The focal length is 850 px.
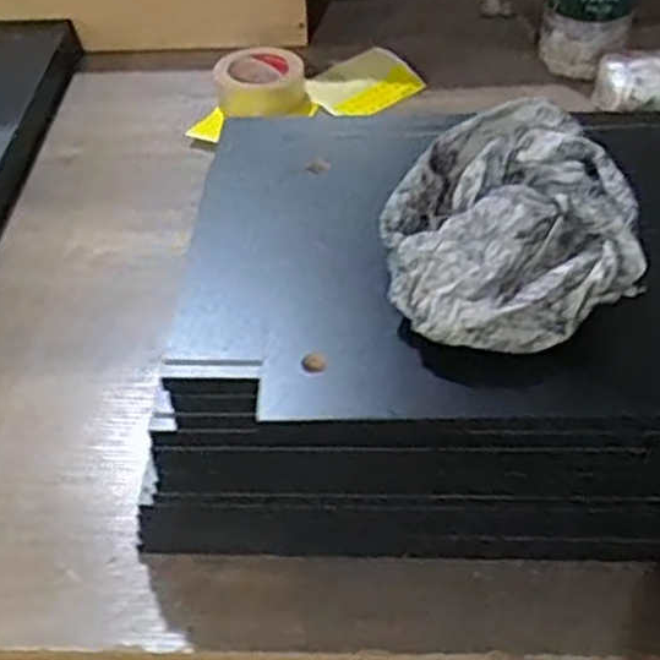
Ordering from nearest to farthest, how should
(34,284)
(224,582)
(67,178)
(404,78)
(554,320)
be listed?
(554,320)
(224,582)
(34,284)
(67,178)
(404,78)

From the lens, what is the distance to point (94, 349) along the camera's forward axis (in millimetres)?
784

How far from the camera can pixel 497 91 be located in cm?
110.3

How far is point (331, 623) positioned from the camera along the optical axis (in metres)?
0.573

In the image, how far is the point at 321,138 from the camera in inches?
27.18

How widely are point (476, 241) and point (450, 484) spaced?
155 millimetres

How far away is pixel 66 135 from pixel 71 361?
15.01 inches

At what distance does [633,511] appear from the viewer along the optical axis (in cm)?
56.3

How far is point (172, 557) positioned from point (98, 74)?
78.5 centimetres

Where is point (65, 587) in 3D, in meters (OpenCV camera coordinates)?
(-0.191, 0.185, 0.604)

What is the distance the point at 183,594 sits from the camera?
0.592 m

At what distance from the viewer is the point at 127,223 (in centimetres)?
92.1

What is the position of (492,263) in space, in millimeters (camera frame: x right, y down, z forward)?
(90, -36, 479)

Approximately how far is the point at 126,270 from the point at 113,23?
1.712ft

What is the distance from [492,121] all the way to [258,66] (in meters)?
0.596

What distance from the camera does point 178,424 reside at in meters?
0.511

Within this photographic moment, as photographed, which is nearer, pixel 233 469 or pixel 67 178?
pixel 233 469

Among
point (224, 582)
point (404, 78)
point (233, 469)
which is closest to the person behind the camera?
point (233, 469)

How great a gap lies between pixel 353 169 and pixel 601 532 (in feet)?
1.104

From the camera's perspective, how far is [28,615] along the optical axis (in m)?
0.586

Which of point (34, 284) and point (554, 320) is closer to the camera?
point (554, 320)

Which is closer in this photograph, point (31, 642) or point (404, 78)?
point (31, 642)

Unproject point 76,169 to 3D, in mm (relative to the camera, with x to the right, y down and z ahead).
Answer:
(-297, -187, 1005)
